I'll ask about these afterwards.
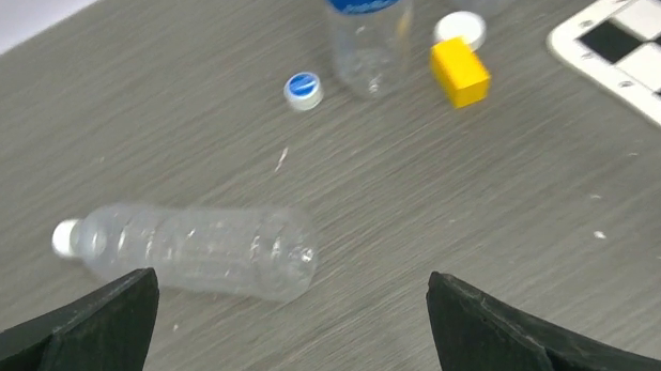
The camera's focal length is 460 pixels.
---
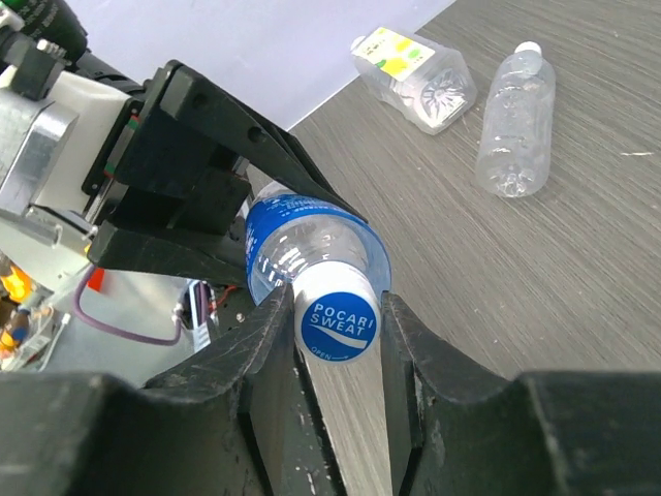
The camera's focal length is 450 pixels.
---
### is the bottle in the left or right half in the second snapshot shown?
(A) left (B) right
(B)

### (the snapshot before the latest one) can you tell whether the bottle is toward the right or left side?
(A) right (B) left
(B)

